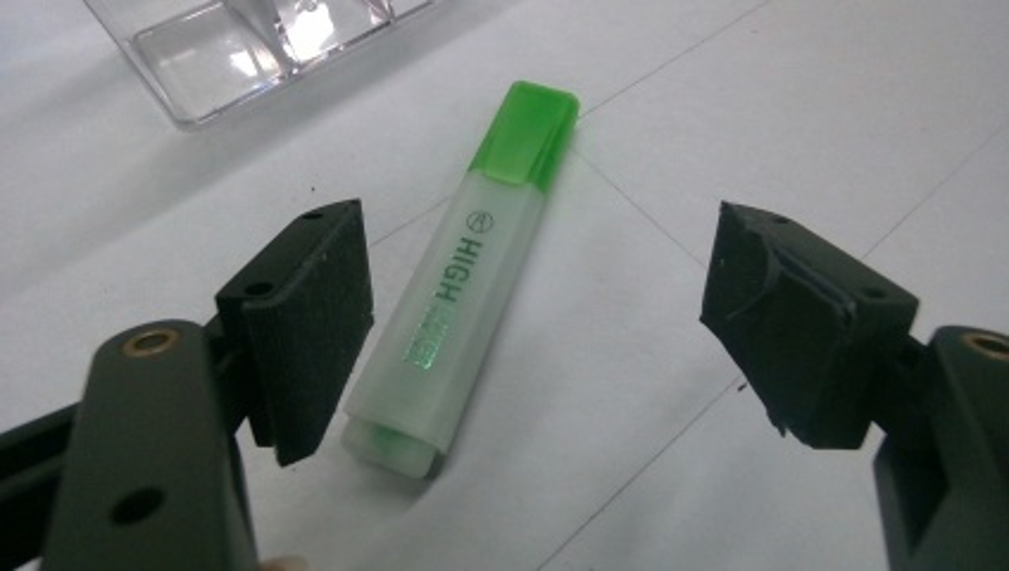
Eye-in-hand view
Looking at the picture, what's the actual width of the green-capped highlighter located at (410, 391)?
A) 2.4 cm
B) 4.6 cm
A
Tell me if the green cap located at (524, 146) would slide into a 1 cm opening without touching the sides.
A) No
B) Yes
A
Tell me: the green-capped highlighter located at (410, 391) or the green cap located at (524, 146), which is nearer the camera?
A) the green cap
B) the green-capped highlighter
B
